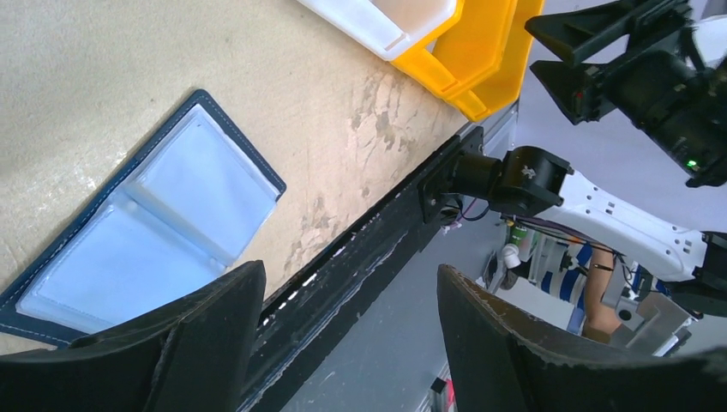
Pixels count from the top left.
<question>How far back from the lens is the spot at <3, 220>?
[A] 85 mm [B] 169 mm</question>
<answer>[B]</answer>
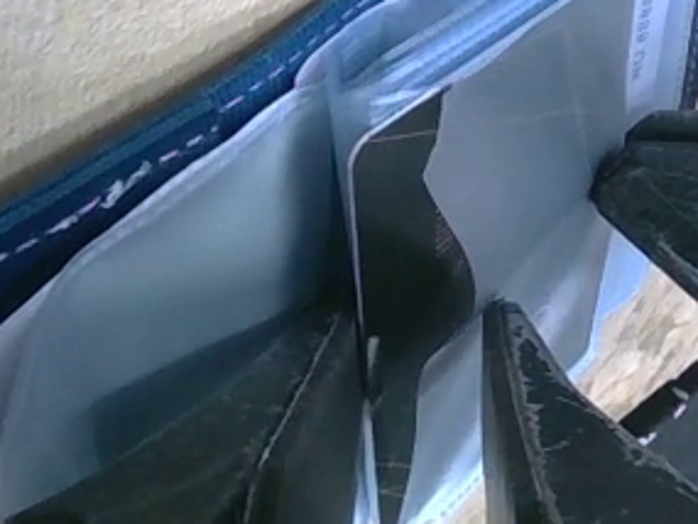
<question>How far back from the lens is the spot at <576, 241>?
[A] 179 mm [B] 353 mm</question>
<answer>[A]</answer>
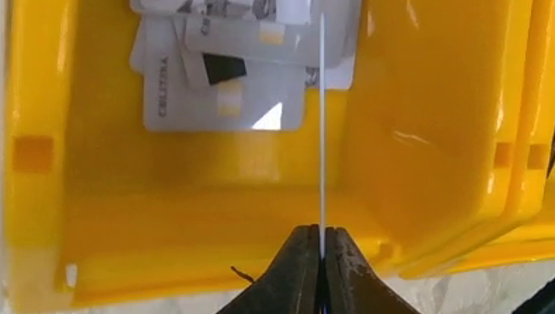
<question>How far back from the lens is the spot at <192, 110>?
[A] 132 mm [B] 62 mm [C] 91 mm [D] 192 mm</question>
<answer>[D]</answer>
